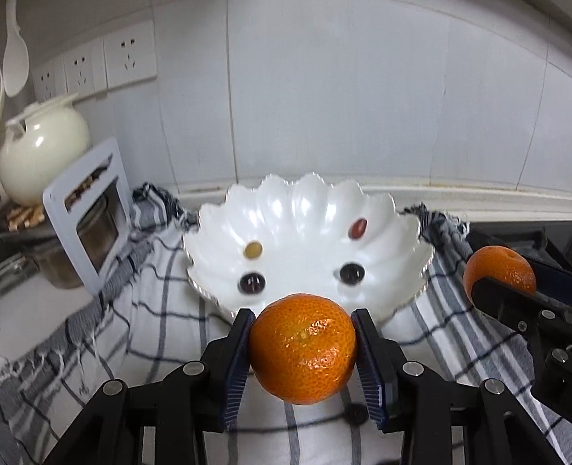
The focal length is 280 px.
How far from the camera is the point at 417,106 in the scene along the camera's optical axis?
15.09 inches

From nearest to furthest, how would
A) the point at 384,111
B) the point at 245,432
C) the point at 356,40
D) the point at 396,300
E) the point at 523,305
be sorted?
the point at 523,305, the point at 245,432, the point at 396,300, the point at 356,40, the point at 384,111

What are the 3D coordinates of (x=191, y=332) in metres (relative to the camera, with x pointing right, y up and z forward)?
(-0.105, -0.109, 0.286)

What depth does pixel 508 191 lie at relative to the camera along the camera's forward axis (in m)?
0.474

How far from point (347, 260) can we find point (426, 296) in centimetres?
11.5

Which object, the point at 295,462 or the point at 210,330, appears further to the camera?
the point at 210,330

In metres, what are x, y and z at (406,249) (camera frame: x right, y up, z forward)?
(0.149, -0.020, 0.329)

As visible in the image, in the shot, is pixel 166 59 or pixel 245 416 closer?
pixel 245 416

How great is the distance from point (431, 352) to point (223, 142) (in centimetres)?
39.7

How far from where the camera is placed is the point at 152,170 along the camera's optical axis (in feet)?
1.403

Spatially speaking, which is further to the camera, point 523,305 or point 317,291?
point 317,291

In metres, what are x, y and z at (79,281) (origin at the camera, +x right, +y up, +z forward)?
(-0.305, -0.068, 0.328)

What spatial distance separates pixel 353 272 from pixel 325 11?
0.353m

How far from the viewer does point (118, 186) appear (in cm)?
38.5

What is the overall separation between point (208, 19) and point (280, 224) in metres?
0.322

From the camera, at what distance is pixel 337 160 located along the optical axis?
44.1 cm

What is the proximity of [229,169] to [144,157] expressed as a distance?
14.6cm

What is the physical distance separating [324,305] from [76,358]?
1.042ft

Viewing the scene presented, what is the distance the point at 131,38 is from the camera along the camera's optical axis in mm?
292

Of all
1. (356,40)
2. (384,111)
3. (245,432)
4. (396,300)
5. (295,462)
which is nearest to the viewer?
(295,462)

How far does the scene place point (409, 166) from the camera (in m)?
0.448

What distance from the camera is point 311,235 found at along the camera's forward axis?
0.410 meters

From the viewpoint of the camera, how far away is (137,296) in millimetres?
312
